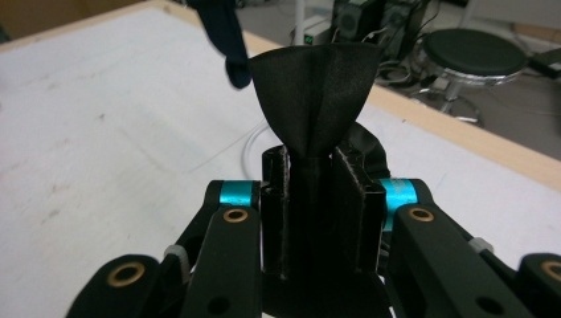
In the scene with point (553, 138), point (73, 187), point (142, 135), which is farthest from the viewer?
point (553, 138)

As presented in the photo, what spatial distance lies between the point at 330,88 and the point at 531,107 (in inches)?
70.43

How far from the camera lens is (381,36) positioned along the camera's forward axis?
1590 millimetres

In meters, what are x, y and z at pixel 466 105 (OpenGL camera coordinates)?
(0.835, 0.238, -1.282)

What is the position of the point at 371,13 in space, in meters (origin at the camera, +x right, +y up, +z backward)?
(0.466, 0.743, -1.471)

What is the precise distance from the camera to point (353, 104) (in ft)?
0.31

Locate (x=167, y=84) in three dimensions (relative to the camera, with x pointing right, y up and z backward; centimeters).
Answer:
(-16.4, 10.8, -41.7)

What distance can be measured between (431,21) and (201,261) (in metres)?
2.33

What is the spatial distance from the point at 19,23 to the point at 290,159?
206.0 centimetres

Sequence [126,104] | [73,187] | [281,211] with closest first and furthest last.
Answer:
[281,211] < [73,187] < [126,104]

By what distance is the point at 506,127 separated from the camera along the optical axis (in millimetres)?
1299

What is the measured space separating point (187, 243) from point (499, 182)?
323 mm

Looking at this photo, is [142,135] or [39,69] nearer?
[142,135]

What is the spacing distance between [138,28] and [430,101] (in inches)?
50.80

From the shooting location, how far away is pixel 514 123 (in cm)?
131.6

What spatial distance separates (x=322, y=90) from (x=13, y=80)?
550mm

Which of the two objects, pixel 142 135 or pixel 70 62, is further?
pixel 70 62

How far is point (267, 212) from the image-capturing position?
0.08 m

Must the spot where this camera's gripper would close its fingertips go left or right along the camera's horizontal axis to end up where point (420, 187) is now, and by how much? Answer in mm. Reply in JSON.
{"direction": "right", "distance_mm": 31}

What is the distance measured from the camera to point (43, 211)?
272mm

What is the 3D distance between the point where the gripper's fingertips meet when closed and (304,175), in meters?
0.01

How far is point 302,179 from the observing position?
0.318ft

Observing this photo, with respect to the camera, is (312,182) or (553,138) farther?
(553,138)

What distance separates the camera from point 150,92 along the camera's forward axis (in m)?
0.41

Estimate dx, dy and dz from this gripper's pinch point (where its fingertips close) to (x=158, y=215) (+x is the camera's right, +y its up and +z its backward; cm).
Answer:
(-12.3, -4.6, -15.5)

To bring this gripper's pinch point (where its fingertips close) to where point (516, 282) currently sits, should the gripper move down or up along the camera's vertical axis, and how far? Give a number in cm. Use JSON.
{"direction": "down", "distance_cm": 1.9}

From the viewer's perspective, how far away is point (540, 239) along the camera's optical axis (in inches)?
9.56
